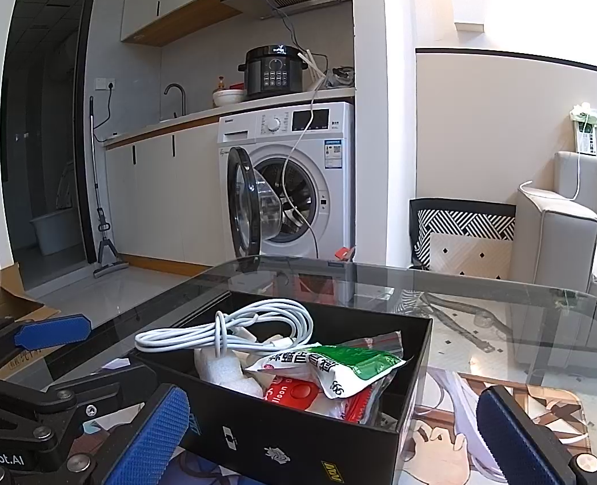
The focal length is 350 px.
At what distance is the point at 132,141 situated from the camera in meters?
1.98

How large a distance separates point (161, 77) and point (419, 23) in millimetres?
1903

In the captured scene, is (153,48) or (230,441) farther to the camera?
(153,48)

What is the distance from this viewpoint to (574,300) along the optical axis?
0.41 metres

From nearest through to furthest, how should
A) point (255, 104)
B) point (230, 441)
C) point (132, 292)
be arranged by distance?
point (230, 441), point (255, 104), point (132, 292)

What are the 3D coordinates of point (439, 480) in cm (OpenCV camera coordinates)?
(8.4, 14.4, 16.4)

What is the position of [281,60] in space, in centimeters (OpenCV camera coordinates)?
(-9.2, -81.3, 140.9)

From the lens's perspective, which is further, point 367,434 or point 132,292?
point 132,292

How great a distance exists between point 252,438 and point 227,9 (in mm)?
2387

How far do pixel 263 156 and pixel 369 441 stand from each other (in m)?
1.35

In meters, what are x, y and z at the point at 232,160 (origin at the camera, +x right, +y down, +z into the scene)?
(-0.257, -0.318, 1.315)

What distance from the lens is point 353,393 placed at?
167 millimetres

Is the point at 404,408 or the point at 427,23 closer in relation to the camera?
the point at 404,408

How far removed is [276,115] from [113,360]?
119.6 centimetres

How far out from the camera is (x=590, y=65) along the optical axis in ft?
3.57

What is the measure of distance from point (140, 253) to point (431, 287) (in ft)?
6.83

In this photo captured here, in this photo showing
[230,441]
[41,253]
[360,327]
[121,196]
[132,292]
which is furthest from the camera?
[41,253]

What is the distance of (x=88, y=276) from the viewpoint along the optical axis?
6.873ft

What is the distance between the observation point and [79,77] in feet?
6.11

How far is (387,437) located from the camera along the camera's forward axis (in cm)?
12.9

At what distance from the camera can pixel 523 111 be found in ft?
4.37

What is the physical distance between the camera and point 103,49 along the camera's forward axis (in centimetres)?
194.1

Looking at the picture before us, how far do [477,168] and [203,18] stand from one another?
195.1 cm
